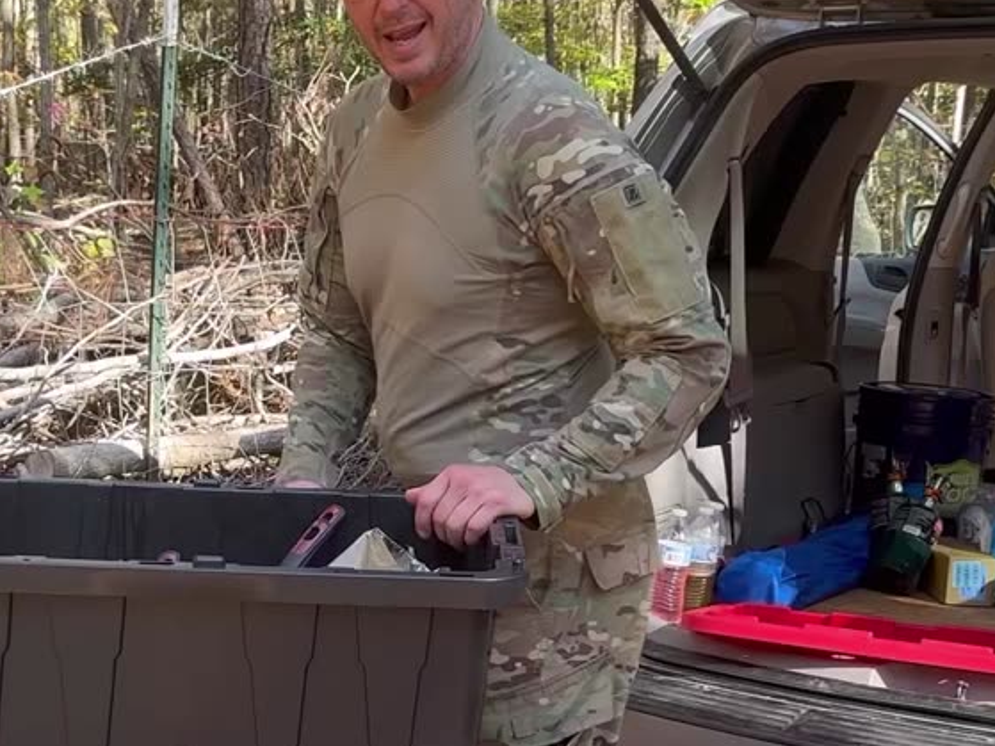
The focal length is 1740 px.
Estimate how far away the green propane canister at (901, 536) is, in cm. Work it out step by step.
Edge pixels: (914, 461), (897, 595)
Physical size ≈ 37.6 cm
Size in the image = √((914 - 897)² + (595 - 461)²) = 135 px
Distance = focal length · physical size / size in the image = 1740 · 37.6 / 135 = 484.6 cm
